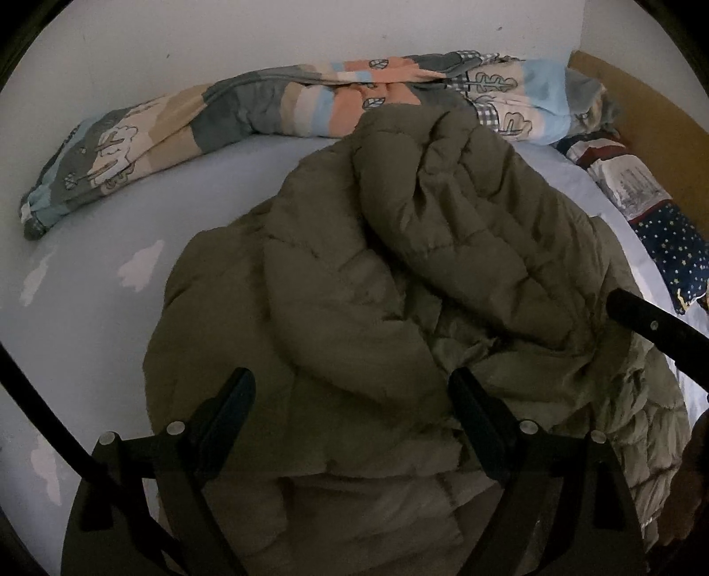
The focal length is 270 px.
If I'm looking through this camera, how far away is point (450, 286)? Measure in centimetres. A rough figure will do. Around 12 cm.
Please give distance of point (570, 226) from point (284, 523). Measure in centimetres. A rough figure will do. Around 27 cm.
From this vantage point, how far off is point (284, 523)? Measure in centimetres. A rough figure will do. Around 11 cm.
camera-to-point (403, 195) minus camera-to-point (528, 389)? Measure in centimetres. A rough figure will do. Around 3 cm.
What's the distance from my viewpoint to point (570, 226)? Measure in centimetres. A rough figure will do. Around 14 cm.
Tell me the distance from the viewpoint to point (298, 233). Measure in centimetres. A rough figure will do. Around 15 cm.
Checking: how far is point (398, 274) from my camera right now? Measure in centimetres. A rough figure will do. Around 14 cm.
